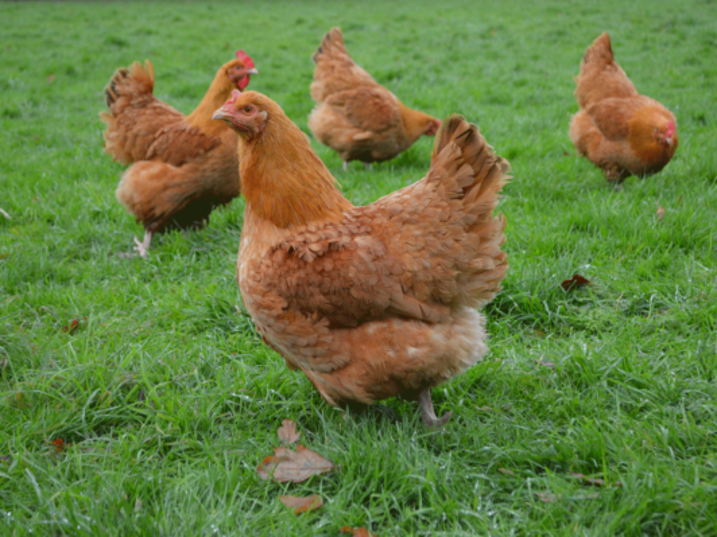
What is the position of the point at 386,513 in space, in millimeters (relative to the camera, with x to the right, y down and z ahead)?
(108, 953, 2113)

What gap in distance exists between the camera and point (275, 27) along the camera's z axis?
16310mm

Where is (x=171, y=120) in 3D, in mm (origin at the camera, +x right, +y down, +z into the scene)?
(-1808, -1437, 5319)

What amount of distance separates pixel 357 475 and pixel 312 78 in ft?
30.2

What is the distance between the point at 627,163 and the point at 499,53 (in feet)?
24.1

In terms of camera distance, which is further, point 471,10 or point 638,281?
point 471,10

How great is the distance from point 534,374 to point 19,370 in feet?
9.09

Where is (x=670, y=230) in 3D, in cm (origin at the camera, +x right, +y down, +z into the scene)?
(232, -28, 400)

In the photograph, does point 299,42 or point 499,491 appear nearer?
point 499,491

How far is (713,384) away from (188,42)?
46.2 feet

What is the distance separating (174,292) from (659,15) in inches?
589

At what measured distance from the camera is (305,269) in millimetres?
2514

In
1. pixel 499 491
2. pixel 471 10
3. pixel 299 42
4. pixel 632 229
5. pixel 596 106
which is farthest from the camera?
pixel 471 10

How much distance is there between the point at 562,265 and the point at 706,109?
17.6ft

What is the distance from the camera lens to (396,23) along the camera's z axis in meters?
16.1

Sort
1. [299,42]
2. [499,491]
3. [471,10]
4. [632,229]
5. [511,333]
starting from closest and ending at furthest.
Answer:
[499,491] → [511,333] → [632,229] → [299,42] → [471,10]

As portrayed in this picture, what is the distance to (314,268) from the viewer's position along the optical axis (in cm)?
251

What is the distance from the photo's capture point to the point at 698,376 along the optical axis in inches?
106

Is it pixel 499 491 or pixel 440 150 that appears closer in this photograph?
pixel 499 491

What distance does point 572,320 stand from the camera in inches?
134

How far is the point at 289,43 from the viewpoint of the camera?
13691 mm

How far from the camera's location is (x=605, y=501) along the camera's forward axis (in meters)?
2.05

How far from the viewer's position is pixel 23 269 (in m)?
4.18
